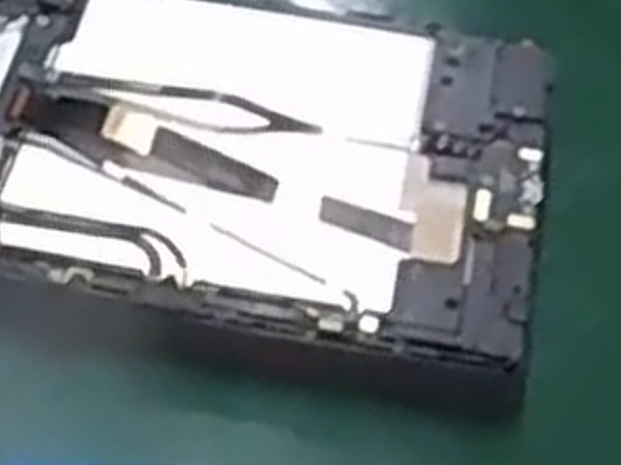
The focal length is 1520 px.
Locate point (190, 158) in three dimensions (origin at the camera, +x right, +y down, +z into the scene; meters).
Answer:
(-0.041, -0.025, 0.522)

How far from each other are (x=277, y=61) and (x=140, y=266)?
10.9 cm

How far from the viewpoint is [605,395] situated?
49.3cm

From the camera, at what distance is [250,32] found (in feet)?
1.856

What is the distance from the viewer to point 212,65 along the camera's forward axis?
21.90 inches

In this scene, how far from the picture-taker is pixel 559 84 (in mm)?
556

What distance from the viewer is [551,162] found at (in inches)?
20.82

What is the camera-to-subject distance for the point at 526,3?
23.95 inches

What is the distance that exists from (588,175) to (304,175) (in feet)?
0.325

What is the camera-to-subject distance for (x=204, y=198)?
50.9 cm

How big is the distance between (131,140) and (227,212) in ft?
0.150

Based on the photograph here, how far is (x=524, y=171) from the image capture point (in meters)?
0.525

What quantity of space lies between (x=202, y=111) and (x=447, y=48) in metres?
0.095

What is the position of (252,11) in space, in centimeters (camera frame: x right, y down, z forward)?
(-2.2, -8.2, 56.8)

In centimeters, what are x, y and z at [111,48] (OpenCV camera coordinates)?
(-7.2, -6.7, 55.4)

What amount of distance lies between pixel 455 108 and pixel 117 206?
126 mm

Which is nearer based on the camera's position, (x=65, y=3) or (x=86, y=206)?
(x=86, y=206)

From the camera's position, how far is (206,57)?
0.558m

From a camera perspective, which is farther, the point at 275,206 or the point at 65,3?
the point at 65,3

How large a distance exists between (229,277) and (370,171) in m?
0.067
